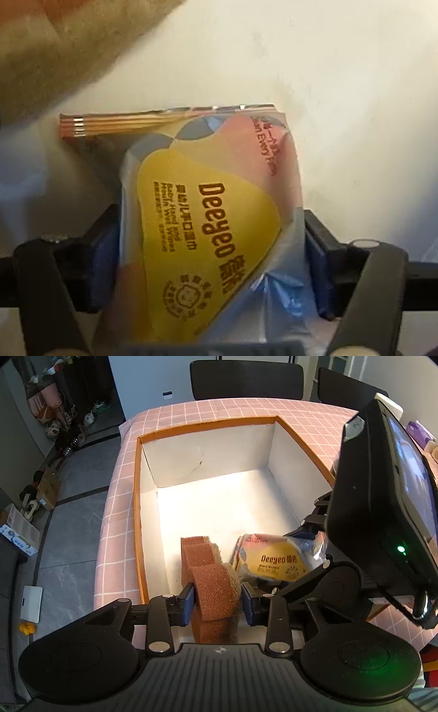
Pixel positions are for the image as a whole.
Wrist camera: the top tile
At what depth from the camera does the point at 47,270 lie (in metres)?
0.086

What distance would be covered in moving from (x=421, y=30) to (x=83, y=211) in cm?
19.0

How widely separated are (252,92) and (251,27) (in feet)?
0.111

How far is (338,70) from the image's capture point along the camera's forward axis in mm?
226

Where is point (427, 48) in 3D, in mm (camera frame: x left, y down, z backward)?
(-110, -64, -234)

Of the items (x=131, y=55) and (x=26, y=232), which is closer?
(x=26, y=232)

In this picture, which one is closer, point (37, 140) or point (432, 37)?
point (37, 140)

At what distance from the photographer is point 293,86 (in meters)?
0.221

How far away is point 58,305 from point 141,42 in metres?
0.164

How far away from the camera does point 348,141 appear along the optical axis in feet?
0.715

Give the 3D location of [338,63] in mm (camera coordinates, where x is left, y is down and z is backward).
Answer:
(-57, -54, -226)

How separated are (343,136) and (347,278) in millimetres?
130

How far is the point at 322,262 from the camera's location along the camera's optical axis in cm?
10.5

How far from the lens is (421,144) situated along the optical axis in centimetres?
22.1

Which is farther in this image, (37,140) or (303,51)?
(303,51)

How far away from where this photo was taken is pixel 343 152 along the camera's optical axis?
0.710ft

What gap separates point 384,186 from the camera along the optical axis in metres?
0.215
